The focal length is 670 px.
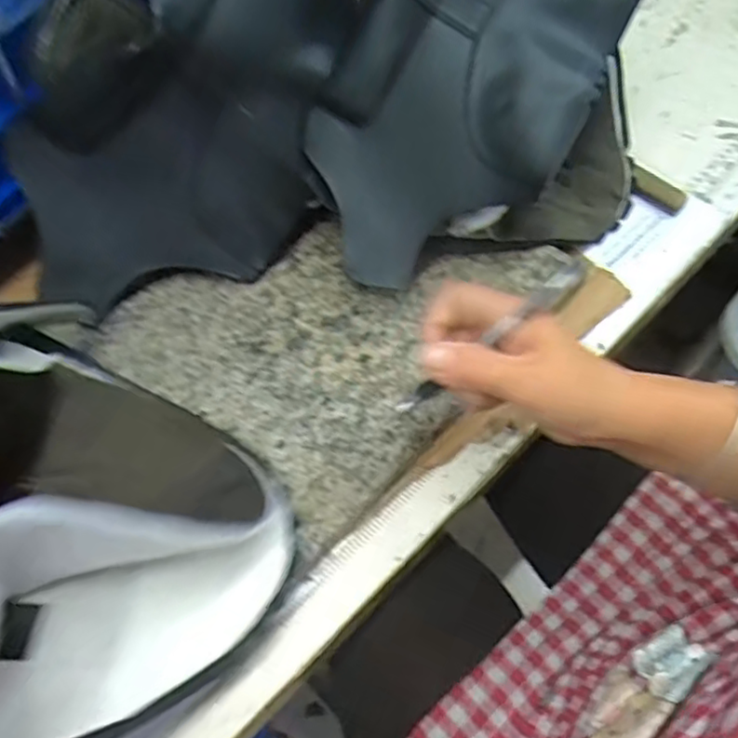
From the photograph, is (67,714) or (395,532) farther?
(395,532)

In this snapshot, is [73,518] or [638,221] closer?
[73,518]

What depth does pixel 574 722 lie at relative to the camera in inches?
16.08

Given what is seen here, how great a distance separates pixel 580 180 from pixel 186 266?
32.5cm

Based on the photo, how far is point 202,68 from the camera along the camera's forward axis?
0.46m

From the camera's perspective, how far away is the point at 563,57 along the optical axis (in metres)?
0.44

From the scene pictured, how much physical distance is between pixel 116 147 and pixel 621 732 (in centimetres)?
50.0

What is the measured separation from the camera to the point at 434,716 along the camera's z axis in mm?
433

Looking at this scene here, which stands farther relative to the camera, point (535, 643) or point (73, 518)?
point (535, 643)

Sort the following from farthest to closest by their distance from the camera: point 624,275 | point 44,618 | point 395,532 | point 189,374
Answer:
point 624,275 > point 189,374 > point 395,532 > point 44,618

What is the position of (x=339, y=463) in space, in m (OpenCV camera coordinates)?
(-0.018, 0.062, 0.436)

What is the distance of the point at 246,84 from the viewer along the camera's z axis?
0.47 meters

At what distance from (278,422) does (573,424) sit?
19.8cm

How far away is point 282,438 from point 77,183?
22.5 centimetres

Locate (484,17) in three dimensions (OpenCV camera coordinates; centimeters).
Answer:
(7.8, -23.3, 43.8)

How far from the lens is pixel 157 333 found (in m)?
0.50

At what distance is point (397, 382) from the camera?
463 millimetres

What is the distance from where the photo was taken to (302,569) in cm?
41.1

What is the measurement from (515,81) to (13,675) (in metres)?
0.45

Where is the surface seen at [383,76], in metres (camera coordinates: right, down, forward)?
(0.012, -0.198, 0.455)

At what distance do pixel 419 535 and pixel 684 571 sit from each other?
0.656 feet

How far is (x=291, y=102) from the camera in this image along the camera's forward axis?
0.48 meters

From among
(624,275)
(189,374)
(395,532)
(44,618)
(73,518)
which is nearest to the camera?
(73,518)
